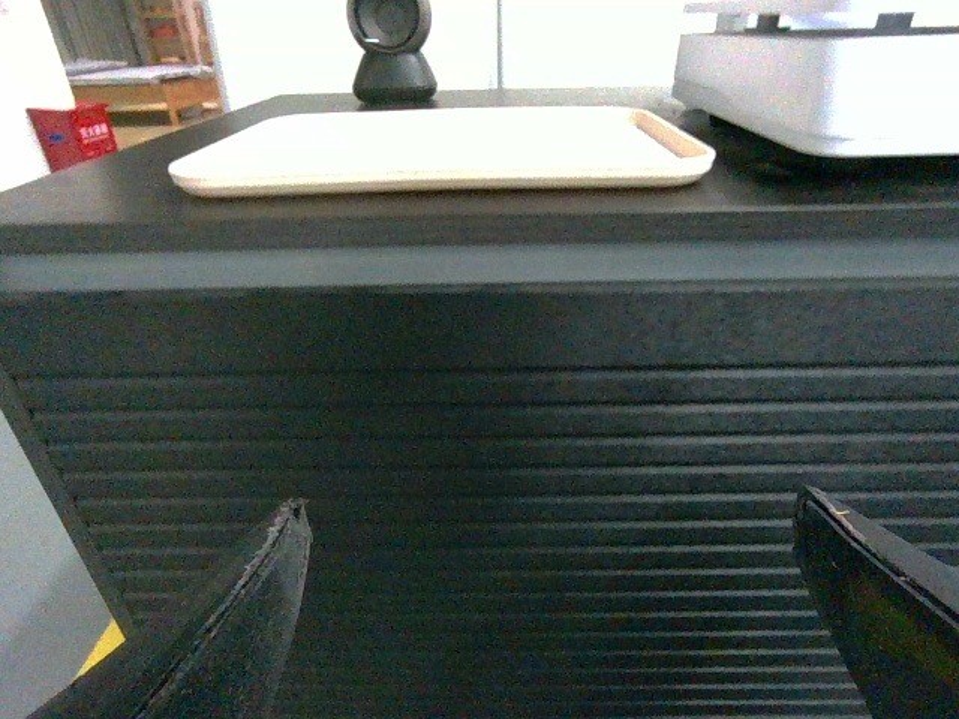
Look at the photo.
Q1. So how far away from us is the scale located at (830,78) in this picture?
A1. 0.288 m

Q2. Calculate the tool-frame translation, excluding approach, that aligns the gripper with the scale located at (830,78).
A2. right: 0.156 m / up: 0.046 m

